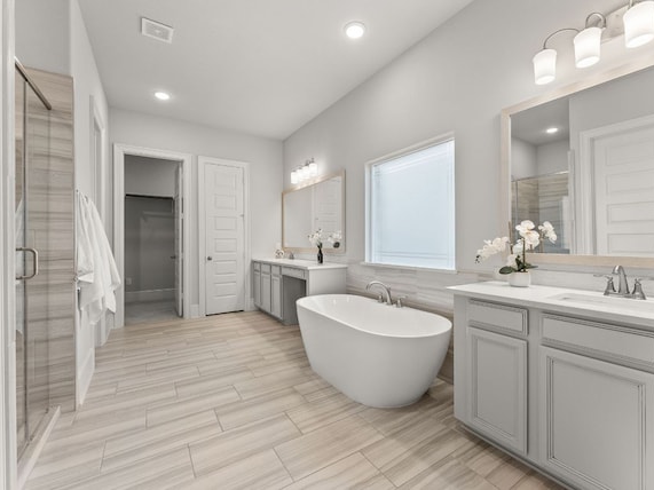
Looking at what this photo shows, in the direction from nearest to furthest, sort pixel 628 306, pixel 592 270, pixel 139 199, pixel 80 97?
pixel 628 306
pixel 592 270
pixel 80 97
pixel 139 199

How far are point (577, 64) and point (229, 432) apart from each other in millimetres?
2799

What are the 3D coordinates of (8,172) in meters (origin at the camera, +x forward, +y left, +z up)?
(0.77, 0.76, 0.17)

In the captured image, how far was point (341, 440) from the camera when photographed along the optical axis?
1726 mm

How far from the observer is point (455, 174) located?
2374 mm

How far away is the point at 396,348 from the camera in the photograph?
6.25 feet

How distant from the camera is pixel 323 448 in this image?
5.47 ft

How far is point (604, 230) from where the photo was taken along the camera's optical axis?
157 centimetres

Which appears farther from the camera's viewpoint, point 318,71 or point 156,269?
point 156,269

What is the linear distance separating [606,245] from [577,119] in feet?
2.35

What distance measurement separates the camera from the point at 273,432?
182 cm

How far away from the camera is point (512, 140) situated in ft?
6.49

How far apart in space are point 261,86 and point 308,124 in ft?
3.43

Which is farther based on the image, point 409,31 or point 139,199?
point 139,199

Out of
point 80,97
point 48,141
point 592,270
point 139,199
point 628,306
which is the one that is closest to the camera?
point 628,306

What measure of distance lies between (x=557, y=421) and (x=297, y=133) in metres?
4.47

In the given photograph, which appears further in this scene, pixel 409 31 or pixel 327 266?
pixel 327 266

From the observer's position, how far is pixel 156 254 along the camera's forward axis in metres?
6.08

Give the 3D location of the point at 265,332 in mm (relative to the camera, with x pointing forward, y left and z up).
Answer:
(3749, 740, -1059)

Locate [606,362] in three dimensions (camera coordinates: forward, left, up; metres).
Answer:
(1.18, -1.11, -0.46)

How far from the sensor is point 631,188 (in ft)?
4.87

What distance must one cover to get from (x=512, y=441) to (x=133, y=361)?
3068 millimetres

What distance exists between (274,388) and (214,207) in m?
3.06
